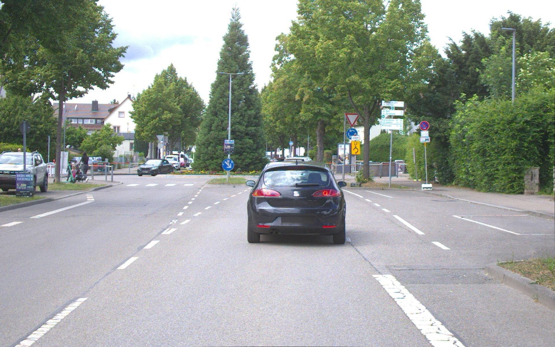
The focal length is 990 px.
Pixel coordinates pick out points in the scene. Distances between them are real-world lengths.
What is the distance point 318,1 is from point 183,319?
41.0 meters

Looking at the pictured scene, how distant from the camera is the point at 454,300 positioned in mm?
10682

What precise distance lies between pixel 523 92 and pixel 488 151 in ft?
9.52

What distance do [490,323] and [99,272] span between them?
5.83m

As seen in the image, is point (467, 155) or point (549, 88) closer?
point (549, 88)

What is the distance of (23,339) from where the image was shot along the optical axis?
27.3 ft

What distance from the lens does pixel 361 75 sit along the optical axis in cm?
4557

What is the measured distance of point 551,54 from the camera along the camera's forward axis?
43.4 metres

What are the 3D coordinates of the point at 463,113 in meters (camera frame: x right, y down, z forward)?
(8.80, -2.60, 46.28)

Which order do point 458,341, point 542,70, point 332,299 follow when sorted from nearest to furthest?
1. point 458,341
2. point 332,299
3. point 542,70

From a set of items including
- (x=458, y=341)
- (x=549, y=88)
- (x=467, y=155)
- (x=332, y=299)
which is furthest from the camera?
(x=467, y=155)

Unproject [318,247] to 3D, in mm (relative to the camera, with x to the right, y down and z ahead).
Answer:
(731, 1319, 16962)

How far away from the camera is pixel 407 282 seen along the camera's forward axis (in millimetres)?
12240

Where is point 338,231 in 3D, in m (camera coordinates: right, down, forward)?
(1.05, 1.01, 16.45)

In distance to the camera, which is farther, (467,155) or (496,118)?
(467,155)

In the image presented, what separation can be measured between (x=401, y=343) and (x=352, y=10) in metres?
39.4

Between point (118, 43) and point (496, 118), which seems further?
point (118, 43)

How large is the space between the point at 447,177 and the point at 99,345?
42.2 m

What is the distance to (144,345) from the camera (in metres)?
8.13

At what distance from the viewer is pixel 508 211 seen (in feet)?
90.3

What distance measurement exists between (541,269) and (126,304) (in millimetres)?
5481

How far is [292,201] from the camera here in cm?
1636

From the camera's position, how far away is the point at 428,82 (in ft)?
157
